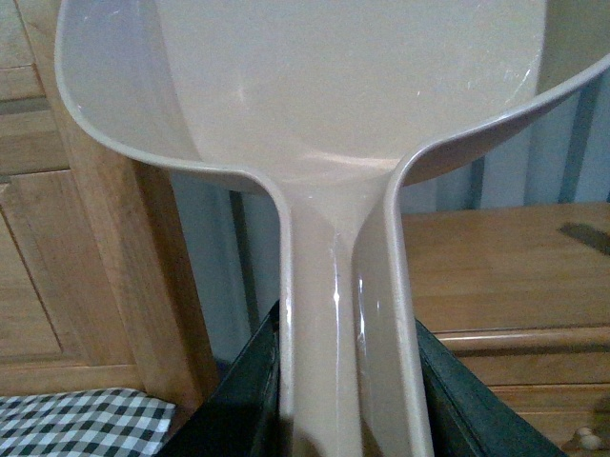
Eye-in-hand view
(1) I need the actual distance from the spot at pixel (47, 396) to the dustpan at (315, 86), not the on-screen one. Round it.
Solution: Approximately 0.45 metres
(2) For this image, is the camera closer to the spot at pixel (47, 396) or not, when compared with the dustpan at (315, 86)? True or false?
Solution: False
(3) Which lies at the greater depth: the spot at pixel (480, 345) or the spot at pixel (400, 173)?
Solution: The spot at pixel (480, 345)
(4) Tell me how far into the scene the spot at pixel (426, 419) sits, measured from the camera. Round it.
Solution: Approximately 0.06 metres
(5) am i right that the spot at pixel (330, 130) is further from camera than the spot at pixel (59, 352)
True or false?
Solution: False
